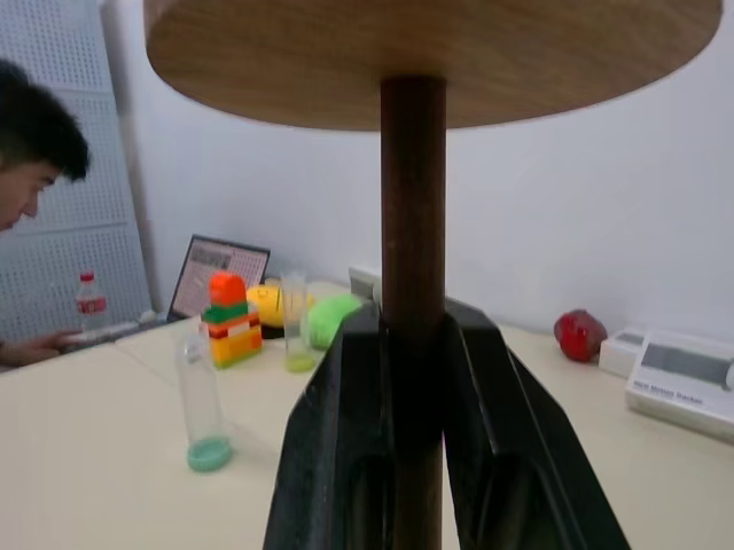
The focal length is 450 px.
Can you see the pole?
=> yes
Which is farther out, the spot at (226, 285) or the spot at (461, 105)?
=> spot at (226, 285)
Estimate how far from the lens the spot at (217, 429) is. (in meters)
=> 0.377
